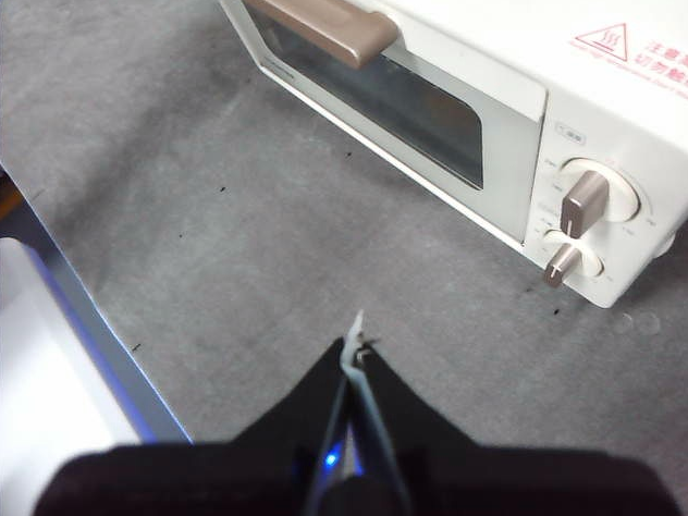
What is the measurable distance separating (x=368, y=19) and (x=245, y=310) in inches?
10.01

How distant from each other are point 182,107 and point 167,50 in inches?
3.52

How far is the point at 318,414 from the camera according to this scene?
0.291 feet

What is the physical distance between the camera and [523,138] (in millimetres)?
234

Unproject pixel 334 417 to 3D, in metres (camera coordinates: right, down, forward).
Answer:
(-0.002, 0.030, 0.092)

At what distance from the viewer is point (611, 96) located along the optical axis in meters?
0.177

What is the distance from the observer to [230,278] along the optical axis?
16.79 inches

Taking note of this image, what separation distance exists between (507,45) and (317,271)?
24.7 centimetres

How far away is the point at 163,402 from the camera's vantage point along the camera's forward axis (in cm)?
39.9

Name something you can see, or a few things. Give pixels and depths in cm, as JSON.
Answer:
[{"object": "oven", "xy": [518, 84], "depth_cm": 20.3}]

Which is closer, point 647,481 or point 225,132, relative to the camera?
point 647,481

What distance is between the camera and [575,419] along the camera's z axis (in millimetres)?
321

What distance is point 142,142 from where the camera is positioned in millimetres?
513

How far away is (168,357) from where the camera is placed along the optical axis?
41.3 centimetres

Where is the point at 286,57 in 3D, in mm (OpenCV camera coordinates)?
(-46, -164, 401)

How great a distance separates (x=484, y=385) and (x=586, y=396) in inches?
2.54

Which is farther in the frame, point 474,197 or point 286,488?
point 474,197

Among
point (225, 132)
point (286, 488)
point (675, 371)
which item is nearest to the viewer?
point (286, 488)
